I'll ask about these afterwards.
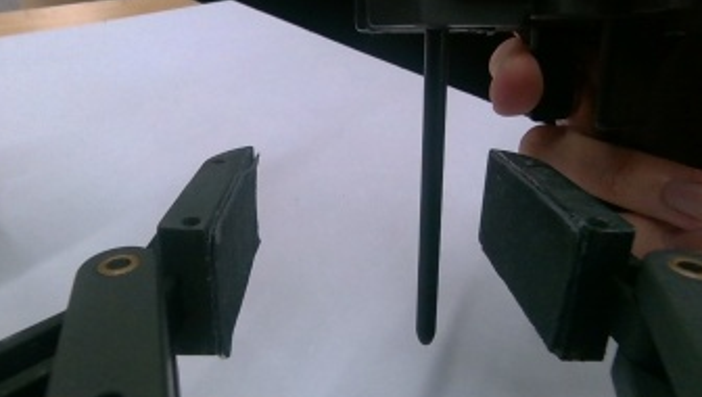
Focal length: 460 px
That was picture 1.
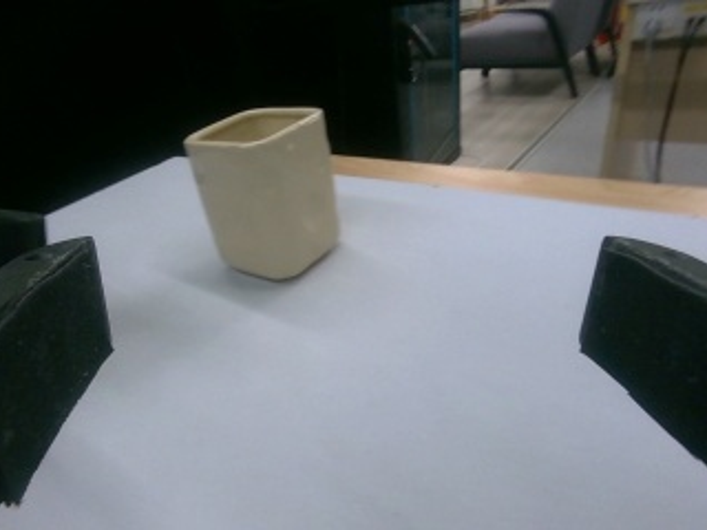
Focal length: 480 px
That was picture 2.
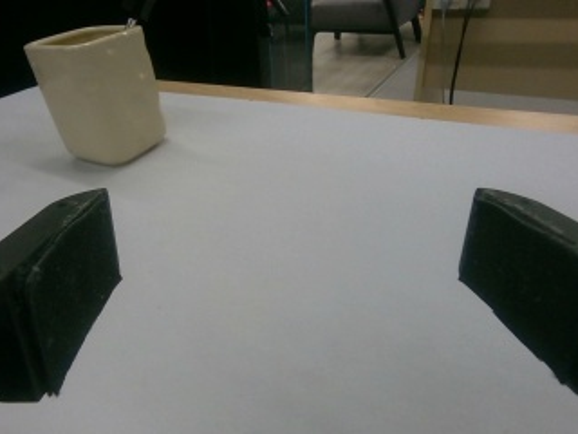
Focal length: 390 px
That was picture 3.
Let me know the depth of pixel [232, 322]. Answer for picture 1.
0.085 m
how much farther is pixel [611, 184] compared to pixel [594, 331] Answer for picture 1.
0.074 m
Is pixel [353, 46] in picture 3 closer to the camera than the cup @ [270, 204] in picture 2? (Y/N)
N
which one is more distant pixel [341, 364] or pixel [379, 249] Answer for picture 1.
Pixel [379, 249]
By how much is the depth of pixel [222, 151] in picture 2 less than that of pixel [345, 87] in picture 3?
2.451 m
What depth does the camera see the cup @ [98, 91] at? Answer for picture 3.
0.313 m
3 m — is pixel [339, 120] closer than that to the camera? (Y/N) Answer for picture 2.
Y
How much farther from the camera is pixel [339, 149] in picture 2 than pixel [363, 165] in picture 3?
1.278 m
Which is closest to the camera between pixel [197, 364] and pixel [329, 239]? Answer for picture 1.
Pixel [197, 364]
